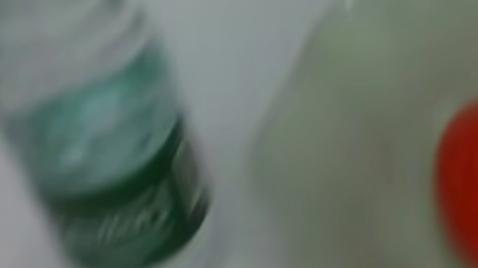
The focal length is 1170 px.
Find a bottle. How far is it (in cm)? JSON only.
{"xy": [78, 90], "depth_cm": 36.4}
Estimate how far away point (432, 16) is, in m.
0.482
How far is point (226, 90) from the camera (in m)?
0.520
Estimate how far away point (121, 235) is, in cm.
40.8
